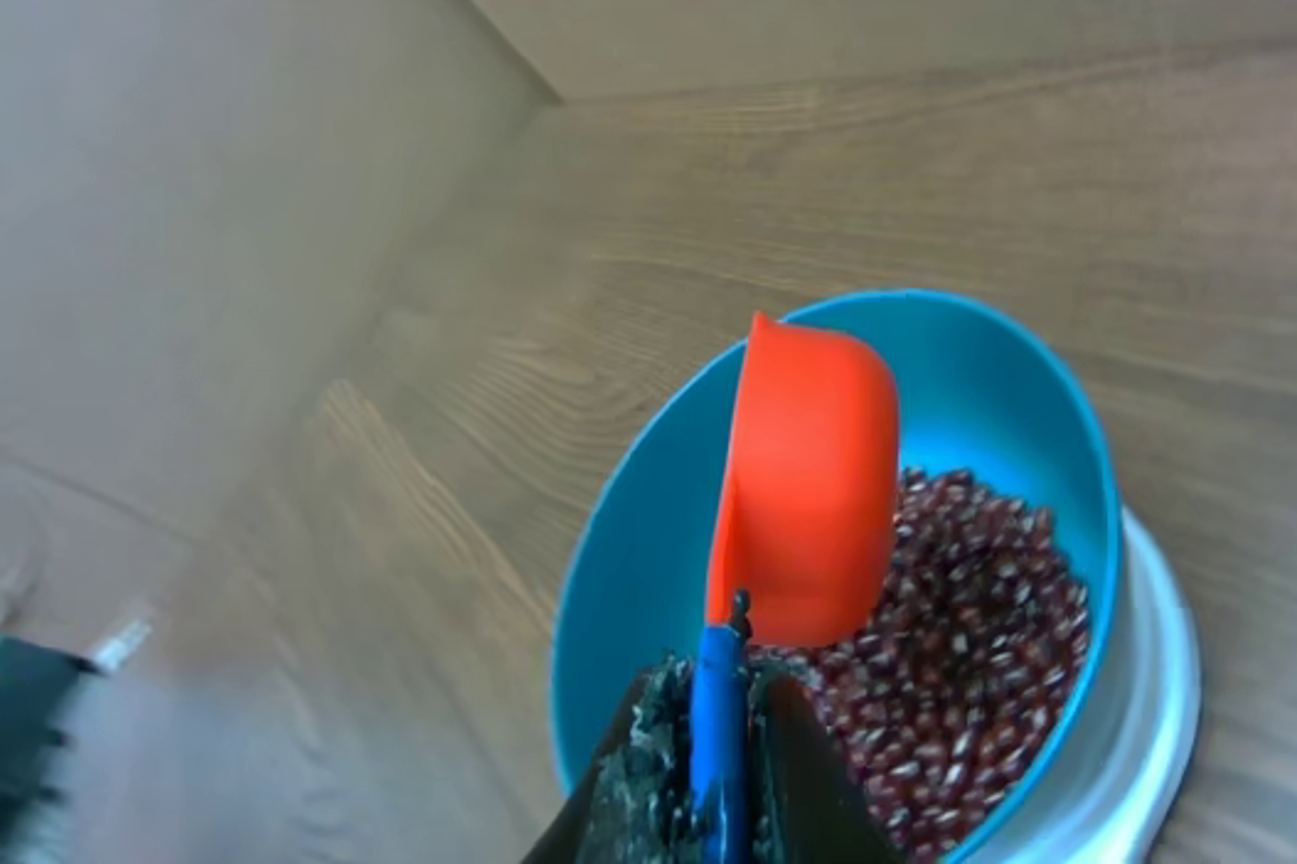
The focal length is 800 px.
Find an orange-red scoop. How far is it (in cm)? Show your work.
Position in the image: (801, 552)
Edge pixels: (786, 644), (836, 333)
Size in the image = sqrt((836 - 786)^2 + (644 - 333)^2) = 315 px
Physical size: about 5.8 cm
Depth = focal length * physical size / size in the image = 800 * 5.8 / 315 = 14.7 cm
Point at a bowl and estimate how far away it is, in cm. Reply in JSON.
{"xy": [997, 412], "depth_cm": 23.7}
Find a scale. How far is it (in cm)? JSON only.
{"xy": [1089, 816], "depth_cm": 19.8}
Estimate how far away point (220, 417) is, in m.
0.837
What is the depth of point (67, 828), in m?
0.661
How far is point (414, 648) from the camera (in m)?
0.483
